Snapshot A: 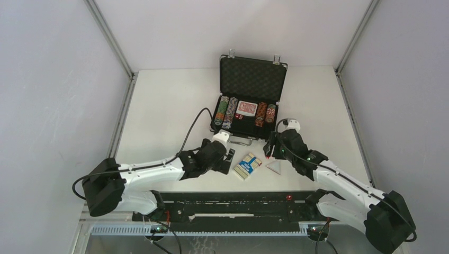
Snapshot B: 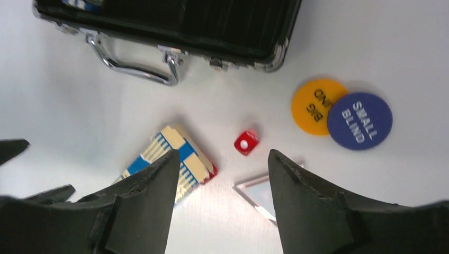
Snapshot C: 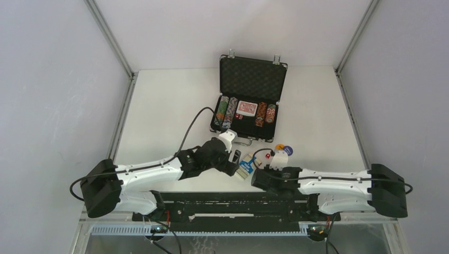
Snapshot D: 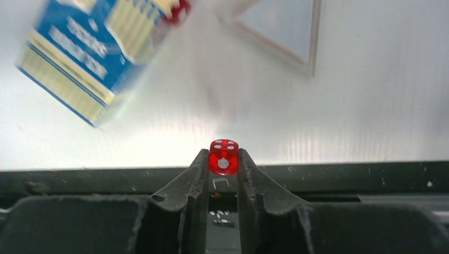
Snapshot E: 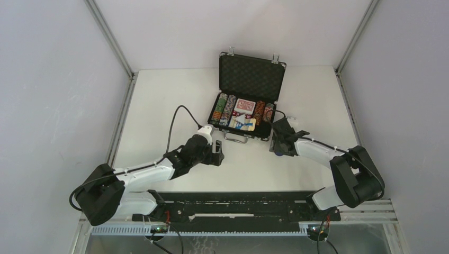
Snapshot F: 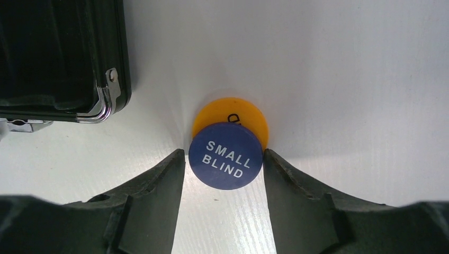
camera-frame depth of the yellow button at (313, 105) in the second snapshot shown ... 19.5cm
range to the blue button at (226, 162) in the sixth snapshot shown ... 13.6cm
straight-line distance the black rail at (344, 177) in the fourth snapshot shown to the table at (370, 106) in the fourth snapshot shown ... 6.6cm
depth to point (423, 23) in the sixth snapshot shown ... 11.8cm
